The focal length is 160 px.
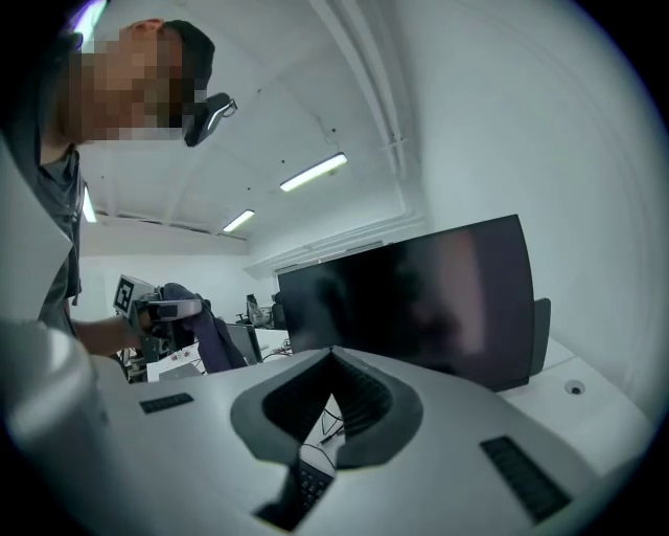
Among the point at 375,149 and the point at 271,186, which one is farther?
the point at 271,186

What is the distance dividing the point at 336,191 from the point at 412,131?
1.89 meters

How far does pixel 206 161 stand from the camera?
1.88 meters

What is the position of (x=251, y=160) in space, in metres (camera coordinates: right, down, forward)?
(-1.422, -1.833, 2.196)

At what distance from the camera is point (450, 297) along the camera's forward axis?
0.861 ft

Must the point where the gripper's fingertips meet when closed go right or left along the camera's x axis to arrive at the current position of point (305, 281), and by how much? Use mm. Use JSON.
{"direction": "left", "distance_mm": 72}

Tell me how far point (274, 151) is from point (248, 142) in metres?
0.44

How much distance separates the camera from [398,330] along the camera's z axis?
0.31 meters

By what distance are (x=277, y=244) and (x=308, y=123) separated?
2883mm

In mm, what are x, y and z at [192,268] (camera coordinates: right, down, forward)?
(-3462, -2, 3083)

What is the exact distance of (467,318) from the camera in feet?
0.80

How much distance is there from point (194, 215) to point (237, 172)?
1824 mm

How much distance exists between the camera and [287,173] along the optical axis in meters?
2.69

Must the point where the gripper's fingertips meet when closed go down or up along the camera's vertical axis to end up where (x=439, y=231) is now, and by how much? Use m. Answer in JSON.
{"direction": "up", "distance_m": 0.125}

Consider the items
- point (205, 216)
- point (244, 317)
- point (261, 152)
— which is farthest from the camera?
point (244, 317)

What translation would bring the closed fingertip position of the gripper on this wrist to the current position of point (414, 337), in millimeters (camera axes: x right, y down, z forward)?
(171, 90, 186)

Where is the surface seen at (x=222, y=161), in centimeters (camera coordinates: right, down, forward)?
(-189.1, -178.9, 201.2)

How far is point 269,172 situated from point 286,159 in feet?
1.44

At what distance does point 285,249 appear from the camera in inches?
152.84

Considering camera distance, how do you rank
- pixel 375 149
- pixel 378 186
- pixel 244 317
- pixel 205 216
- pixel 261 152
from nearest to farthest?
pixel 261 152
pixel 375 149
pixel 378 186
pixel 205 216
pixel 244 317

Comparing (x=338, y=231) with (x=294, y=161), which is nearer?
(x=294, y=161)

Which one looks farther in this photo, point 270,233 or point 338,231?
point 270,233

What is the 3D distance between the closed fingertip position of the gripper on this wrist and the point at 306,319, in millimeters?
327

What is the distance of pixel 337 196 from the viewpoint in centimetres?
324.6

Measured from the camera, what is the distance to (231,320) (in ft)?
11.65

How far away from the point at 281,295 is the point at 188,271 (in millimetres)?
4189

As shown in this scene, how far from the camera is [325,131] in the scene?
1.93 m
